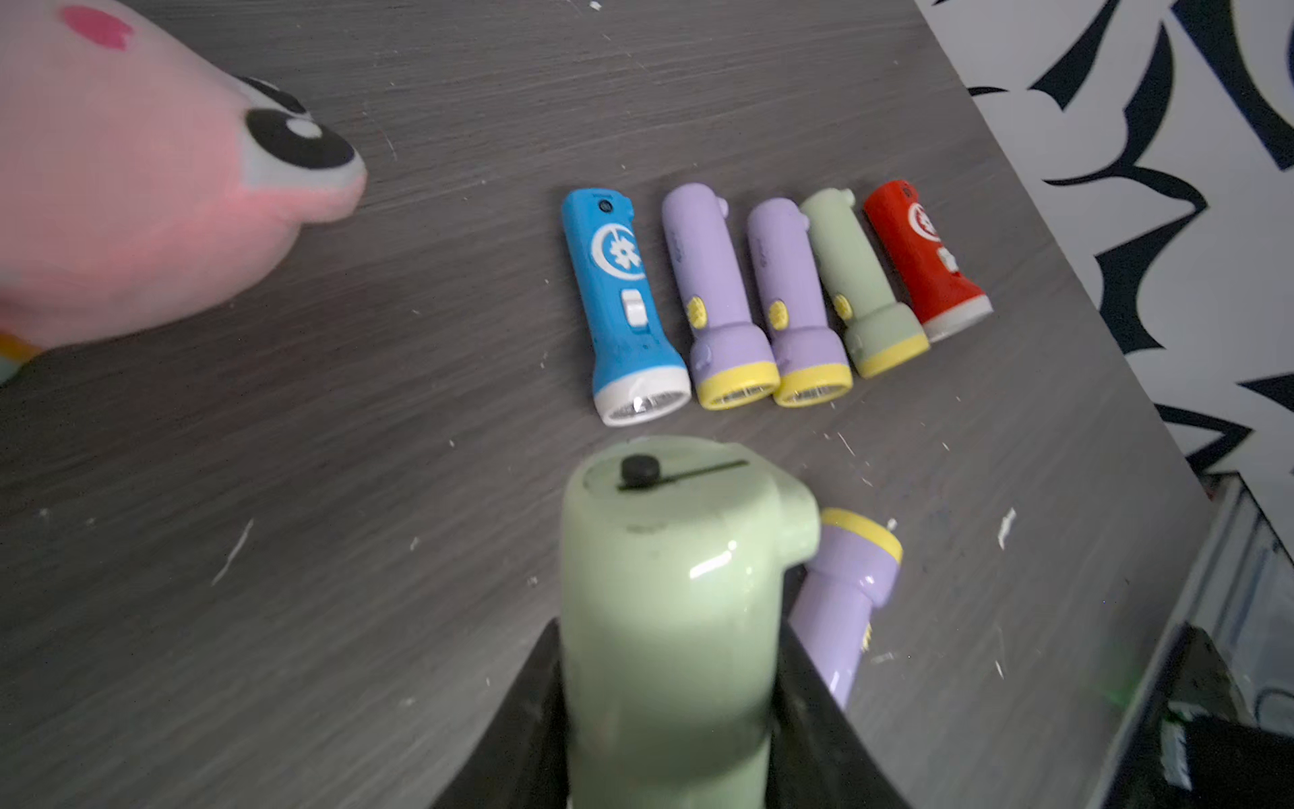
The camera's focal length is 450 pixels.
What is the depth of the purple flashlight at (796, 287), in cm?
26.2
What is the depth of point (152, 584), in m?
0.162
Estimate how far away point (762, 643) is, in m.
0.063
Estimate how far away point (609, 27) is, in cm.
31.4
